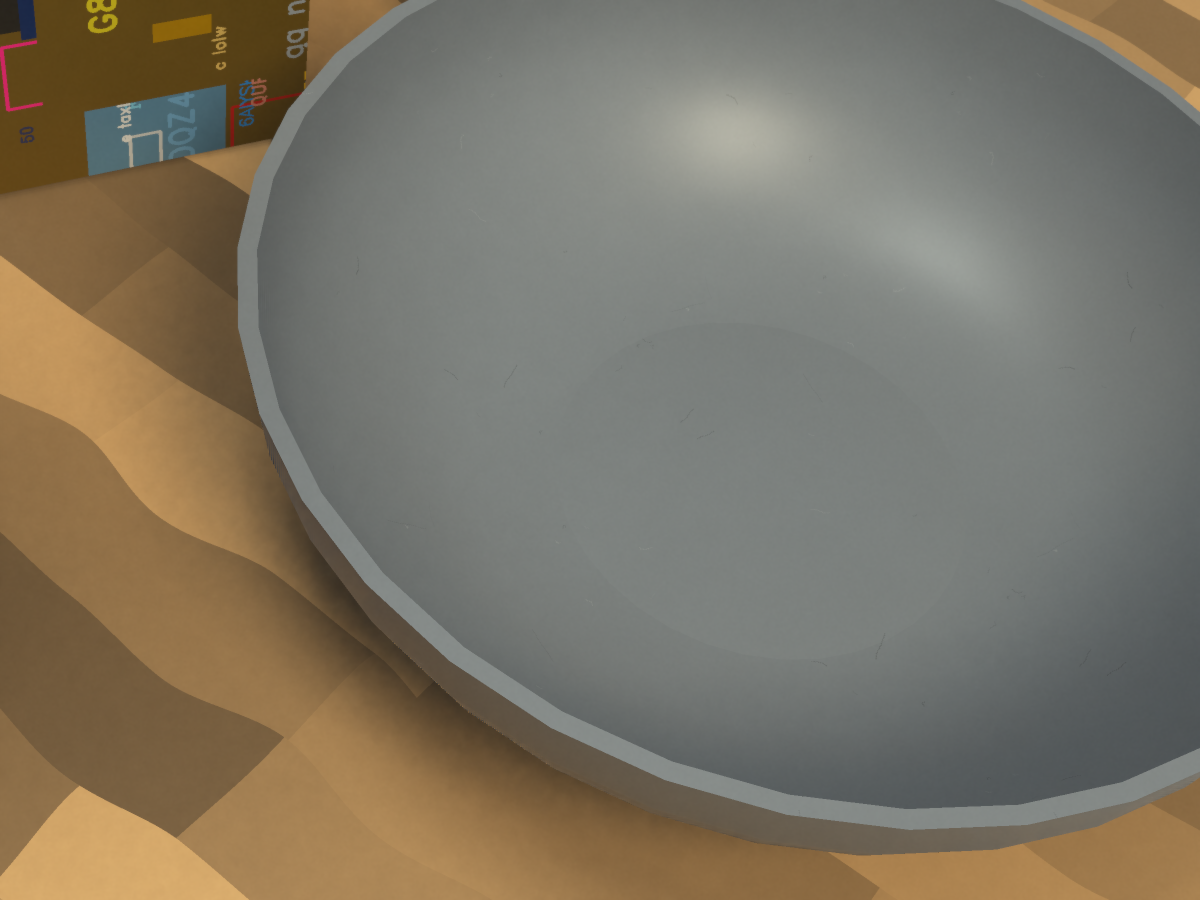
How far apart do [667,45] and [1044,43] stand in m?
0.072

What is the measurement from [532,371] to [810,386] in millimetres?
53

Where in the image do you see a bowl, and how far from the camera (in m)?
(757, 400), 0.358 m

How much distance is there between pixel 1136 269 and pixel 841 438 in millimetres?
66

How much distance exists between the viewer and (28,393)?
13.27 inches

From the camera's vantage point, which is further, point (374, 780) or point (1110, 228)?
point (1110, 228)

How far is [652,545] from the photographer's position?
33.3 cm

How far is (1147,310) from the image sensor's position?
35.9cm

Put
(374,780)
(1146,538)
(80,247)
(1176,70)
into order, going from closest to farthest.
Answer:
1. (374,780)
2. (1146,538)
3. (80,247)
4. (1176,70)

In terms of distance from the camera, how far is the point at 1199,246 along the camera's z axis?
0.354m

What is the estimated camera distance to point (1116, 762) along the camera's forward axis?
0.292m

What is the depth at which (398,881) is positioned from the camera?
0.956 ft

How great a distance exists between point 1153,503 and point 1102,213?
0.060 metres

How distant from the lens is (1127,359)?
0.359m

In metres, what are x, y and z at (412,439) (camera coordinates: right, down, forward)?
(-0.032, -0.002, 0.329)

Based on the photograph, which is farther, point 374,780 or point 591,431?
point 591,431

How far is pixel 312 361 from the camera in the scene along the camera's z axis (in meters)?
0.315

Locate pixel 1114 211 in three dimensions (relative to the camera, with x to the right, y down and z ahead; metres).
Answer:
(0.098, -0.046, 0.365)
